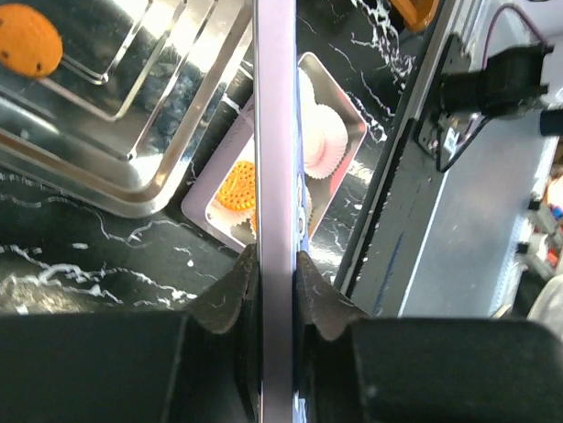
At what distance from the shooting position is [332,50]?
420mm

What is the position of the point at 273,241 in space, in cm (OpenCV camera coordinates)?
(-0.2, 1.0, 11.4)

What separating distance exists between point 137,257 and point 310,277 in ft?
0.789

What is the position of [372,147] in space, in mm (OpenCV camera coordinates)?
(124, -87, 482)

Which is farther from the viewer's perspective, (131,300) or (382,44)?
(382,44)

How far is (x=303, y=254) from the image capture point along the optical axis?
0.440ft

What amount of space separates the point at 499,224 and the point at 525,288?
28.5 centimetres

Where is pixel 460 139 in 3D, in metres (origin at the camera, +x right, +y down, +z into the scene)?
(0.307, -0.122, 0.604)

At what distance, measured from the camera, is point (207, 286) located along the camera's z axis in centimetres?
35.3

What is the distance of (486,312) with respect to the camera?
0.757 metres

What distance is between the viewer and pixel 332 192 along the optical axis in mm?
387

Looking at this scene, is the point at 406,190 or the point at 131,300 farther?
the point at 406,190

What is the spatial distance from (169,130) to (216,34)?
0.103 meters

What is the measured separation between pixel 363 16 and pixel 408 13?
66 mm

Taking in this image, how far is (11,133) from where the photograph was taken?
24.8cm

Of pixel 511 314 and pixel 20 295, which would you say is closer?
pixel 20 295

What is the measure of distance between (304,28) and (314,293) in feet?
1.217

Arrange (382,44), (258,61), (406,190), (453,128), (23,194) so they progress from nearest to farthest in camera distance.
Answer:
(258,61)
(23,194)
(382,44)
(406,190)
(453,128)

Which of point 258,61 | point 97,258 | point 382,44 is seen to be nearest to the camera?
point 258,61

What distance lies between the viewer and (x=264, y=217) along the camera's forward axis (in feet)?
0.373

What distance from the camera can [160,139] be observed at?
31.0cm

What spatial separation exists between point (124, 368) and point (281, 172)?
0.086 m

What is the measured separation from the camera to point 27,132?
0.253 metres
